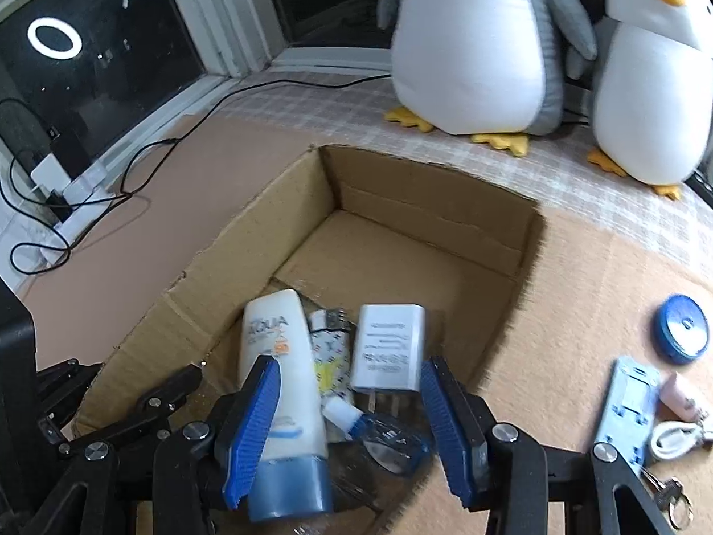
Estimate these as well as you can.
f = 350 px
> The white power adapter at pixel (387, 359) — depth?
About 17 centimetres from the camera.
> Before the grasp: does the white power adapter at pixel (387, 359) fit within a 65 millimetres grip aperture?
Yes.
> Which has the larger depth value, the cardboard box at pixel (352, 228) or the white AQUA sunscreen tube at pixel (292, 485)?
The cardboard box is farther.
